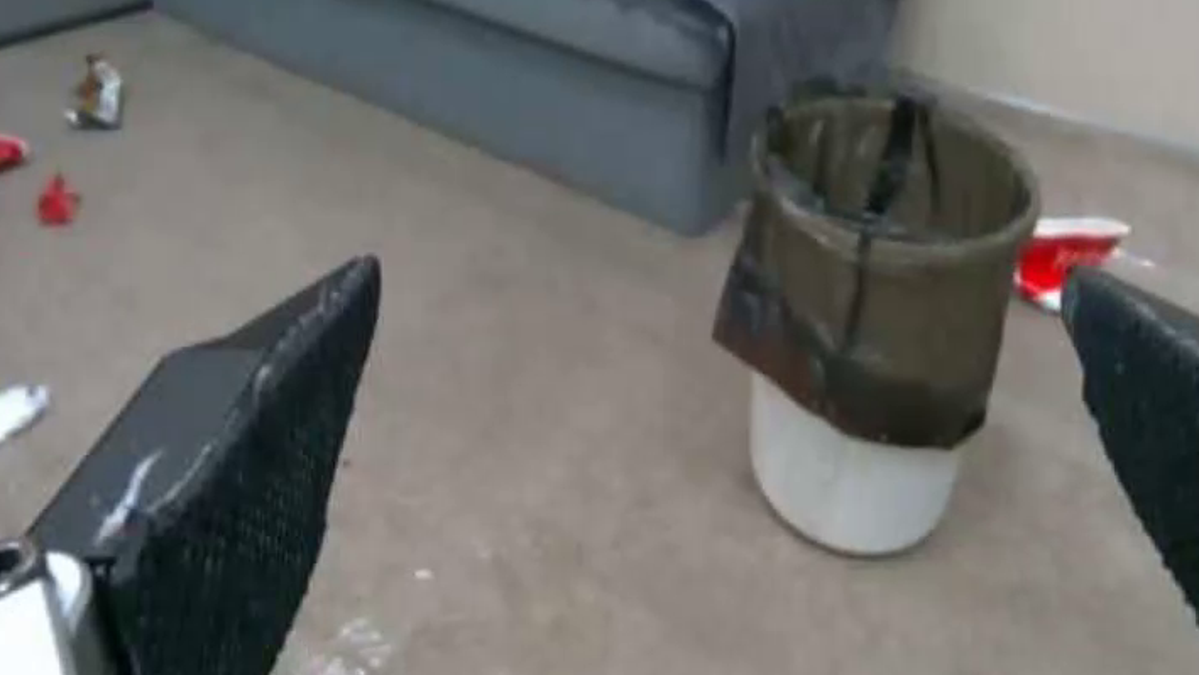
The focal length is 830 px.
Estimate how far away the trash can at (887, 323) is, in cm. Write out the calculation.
Real span ≈ 22.4 cm
Opposite edges: (725, 282), (999, 352)
Span in pixels = sqrt((999 - 725)^2 + (352 - 282)^2) = 283 px
Distance from the camera = focal length * real span / span in pixels = 830 * 22.4 / 283 = 65.7 cm
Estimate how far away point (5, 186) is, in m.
1.158
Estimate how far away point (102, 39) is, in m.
1.607
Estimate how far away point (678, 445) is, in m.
0.823
